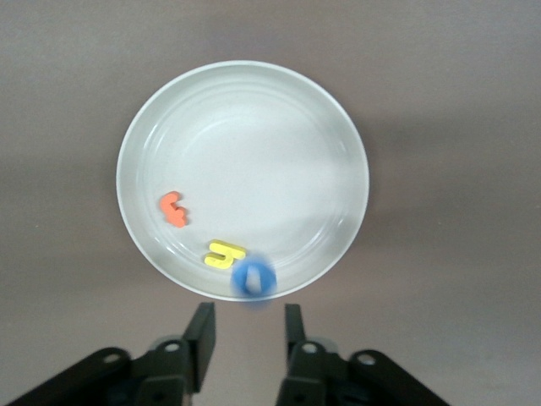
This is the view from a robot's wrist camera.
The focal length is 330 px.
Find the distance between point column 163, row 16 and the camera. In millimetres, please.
It's 237 millimetres away.
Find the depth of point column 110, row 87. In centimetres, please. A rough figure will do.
It's about 25 centimetres away.
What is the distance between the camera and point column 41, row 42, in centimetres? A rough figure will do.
About 24 centimetres.
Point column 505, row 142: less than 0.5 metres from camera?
Yes
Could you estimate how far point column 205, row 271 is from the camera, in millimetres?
Its depth is about 298 millimetres.
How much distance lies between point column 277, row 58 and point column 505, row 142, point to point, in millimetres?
The distance is about 208 millimetres.
